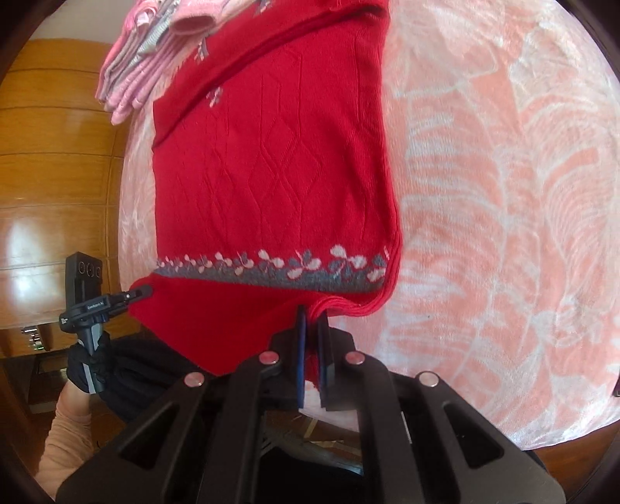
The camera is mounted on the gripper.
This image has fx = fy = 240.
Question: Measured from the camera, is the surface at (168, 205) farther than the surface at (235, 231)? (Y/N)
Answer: Y.

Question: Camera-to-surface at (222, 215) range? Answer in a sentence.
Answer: Relative to the camera, the surface at (222, 215) sits at a depth of 253 mm.

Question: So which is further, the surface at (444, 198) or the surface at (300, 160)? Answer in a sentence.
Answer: Of the surface at (444, 198) and the surface at (300, 160), the one with the larger depth is the surface at (300, 160).

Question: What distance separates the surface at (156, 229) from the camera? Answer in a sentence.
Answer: Along the camera's viewing axis, the surface at (156, 229) is 365 mm out.

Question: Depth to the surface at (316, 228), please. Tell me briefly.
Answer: The surface at (316, 228) is at a depth of 190 mm.

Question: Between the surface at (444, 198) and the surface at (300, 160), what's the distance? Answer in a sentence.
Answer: Taking depth into account, the surface at (444, 198) and the surface at (300, 160) are 120 mm apart.

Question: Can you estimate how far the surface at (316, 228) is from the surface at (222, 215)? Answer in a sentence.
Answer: The distance from the surface at (222, 215) to the surface at (316, 228) is 124 mm.

